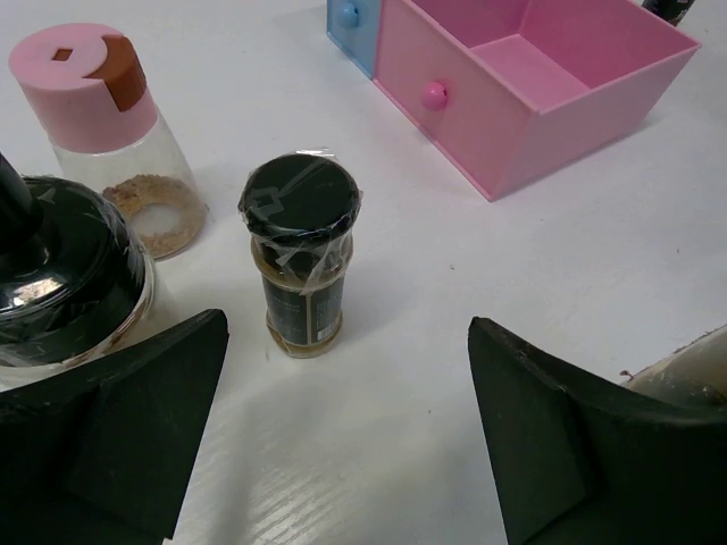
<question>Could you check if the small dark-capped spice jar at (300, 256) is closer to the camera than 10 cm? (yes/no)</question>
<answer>no</answer>
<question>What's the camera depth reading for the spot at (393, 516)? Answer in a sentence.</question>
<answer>I'd say 19.5 cm.</answer>
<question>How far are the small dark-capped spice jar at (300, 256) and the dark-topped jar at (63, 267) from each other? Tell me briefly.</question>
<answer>Just about 7.2 cm.</answer>
